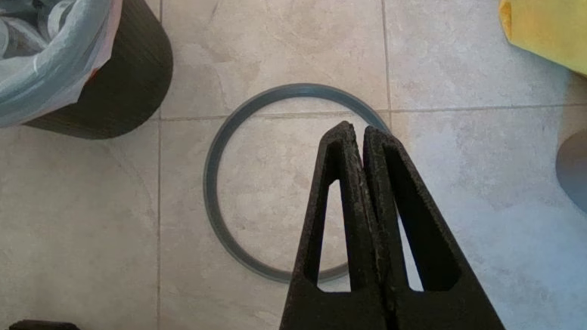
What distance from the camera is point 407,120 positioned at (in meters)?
0.632

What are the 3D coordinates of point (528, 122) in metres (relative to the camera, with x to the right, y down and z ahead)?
(0.312, -0.056, 0.617)

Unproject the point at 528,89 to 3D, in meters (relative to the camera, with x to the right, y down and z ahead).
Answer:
(0.315, -0.101, 0.621)

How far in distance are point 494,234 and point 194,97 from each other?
43.6cm

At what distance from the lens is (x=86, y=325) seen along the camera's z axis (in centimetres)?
63.7

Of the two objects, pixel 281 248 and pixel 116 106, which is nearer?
pixel 116 106

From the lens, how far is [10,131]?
26.60 inches

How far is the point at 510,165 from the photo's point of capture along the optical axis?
0.613 m

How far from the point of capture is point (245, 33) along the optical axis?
2.178ft

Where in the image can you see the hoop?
[222, 189]

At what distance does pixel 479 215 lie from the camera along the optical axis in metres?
0.610

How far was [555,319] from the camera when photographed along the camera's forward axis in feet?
1.925

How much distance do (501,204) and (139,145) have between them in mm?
485

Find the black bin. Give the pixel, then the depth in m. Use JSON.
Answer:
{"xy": [132, 75], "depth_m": 0.556}

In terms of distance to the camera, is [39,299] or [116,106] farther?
[39,299]

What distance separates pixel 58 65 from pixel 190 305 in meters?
0.349

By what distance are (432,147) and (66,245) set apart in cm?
49.9

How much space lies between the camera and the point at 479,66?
2.069 feet
